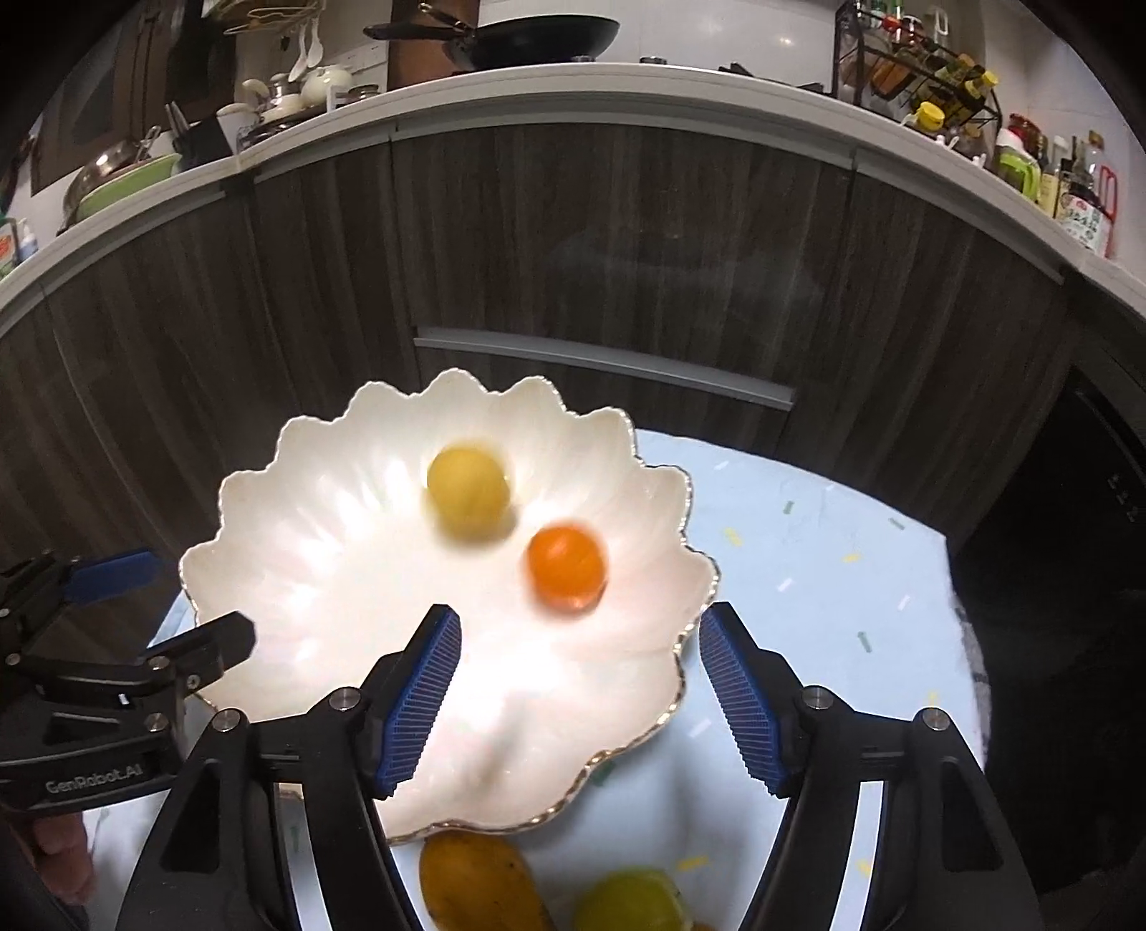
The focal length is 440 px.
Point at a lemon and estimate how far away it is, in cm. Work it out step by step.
Pixel: (467, 486)
Opposite edges: (427, 491), (509, 491)
Size in the image = 509 - 427 = 82 px
Physical size ~ 4.8 cm
Depth = focal length * physical size / size in the image = 440 * 4.8 / 82 = 25.8 cm
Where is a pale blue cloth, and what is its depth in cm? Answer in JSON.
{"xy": [833, 580], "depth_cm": 26.0}
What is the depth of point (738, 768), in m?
0.180
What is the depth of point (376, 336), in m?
0.669
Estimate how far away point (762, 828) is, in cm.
15.5
